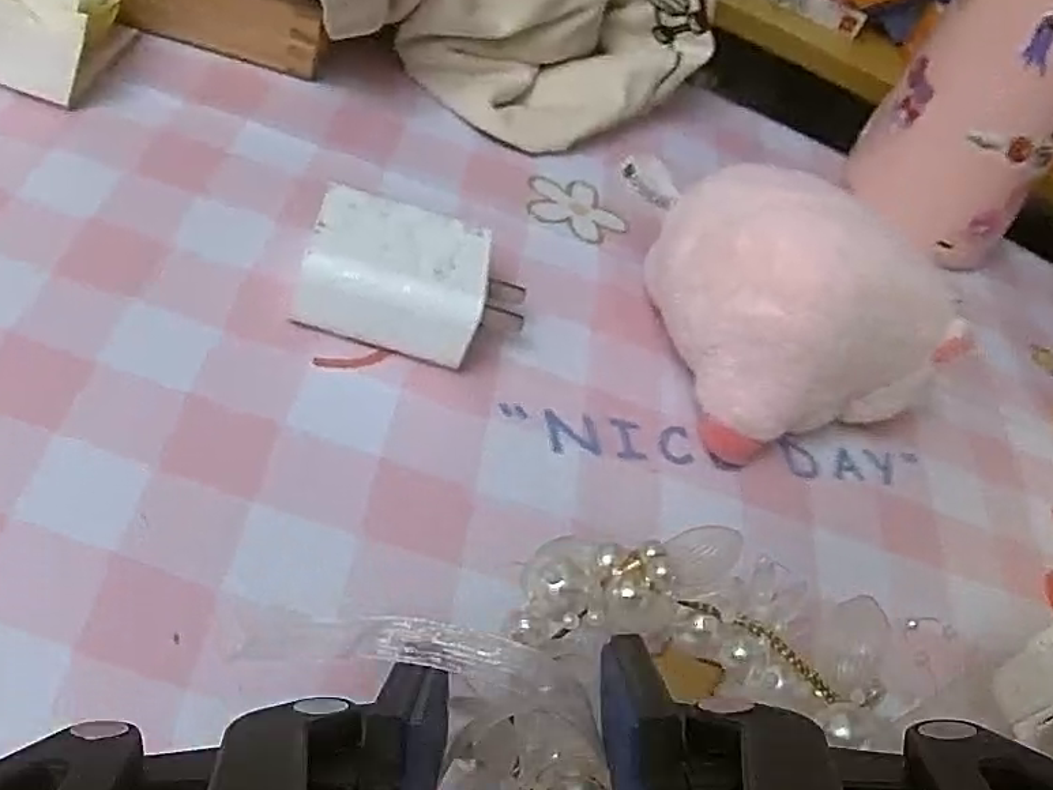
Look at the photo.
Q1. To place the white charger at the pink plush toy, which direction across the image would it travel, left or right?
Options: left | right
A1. right

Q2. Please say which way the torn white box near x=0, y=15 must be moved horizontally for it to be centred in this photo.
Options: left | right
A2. right

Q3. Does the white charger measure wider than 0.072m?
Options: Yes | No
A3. No

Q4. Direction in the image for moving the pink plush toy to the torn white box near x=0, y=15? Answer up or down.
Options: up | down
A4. up

